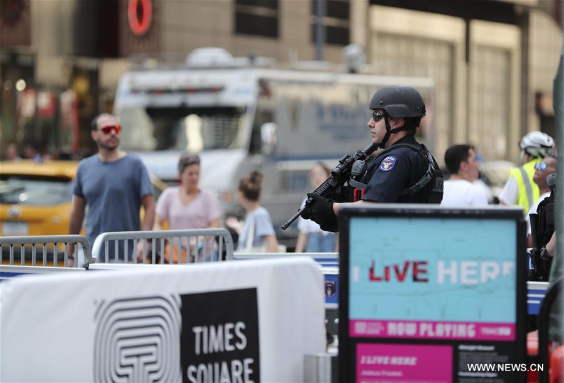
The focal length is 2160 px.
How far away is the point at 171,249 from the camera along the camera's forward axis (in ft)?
43.1

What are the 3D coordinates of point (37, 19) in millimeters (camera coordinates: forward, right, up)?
(58500, -6641, 4666)

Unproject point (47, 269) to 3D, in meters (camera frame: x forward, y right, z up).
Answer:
(10.50, -1.14, -0.38)

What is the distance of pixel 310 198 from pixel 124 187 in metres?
5.98

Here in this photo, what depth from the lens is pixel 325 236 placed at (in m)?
22.5

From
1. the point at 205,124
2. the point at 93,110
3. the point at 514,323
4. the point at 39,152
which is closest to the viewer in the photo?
the point at 514,323

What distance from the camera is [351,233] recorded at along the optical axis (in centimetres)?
772

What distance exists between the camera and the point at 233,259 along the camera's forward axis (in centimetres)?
1305

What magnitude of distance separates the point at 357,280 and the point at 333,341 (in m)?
1.86

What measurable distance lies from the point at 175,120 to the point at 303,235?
38.8ft

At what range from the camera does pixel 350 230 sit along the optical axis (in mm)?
7719

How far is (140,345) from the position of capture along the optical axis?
291 inches

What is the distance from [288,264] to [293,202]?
88.3 feet

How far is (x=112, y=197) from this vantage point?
16.5 m

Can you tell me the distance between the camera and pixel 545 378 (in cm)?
780

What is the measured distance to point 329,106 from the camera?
37969mm

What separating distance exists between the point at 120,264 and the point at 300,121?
26.0 metres

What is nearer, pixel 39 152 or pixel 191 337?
pixel 191 337

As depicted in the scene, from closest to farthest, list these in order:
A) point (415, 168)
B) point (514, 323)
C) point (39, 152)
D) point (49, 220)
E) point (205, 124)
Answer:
point (514, 323)
point (415, 168)
point (49, 220)
point (205, 124)
point (39, 152)

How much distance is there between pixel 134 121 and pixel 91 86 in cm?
2875

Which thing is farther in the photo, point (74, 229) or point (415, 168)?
point (74, 229)

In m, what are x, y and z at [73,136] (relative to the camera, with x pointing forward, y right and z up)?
(60.44, -5.84, 1.55)

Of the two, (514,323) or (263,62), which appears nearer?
(514,323)
